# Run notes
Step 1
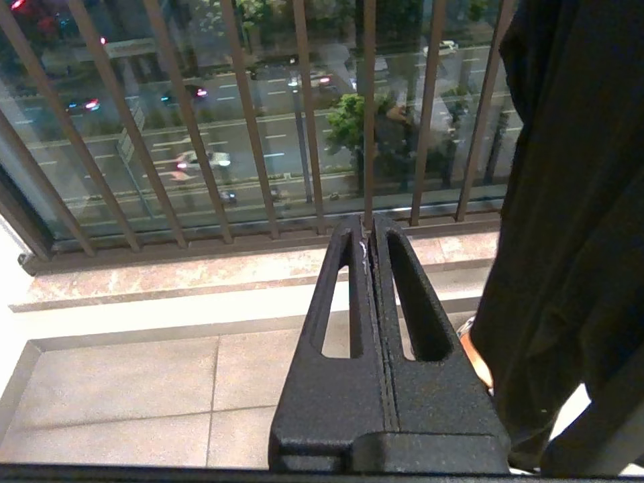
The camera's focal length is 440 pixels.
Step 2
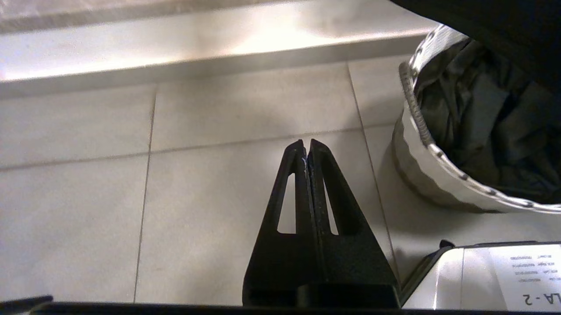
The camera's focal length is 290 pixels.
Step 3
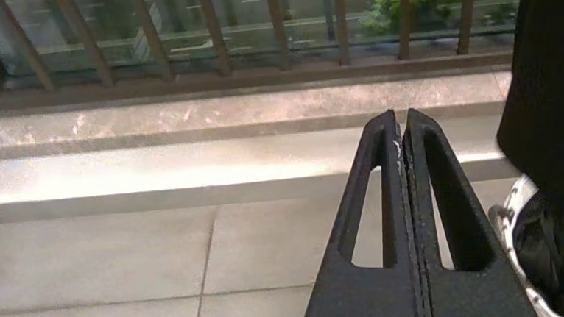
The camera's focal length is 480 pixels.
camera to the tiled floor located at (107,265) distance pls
roughly 1.177 metres
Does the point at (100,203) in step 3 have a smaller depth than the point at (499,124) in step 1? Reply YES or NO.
NO
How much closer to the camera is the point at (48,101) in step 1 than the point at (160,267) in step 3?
0.255 metres
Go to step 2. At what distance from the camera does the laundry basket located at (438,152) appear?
roughly 0.406 metres
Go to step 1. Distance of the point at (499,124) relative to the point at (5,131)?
roughly 1.087 metres
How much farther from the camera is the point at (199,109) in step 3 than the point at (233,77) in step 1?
0.181 metres
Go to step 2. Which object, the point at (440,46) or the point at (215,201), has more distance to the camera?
the point at (215,201)
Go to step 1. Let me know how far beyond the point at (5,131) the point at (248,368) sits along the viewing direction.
roughly 0.371 metres
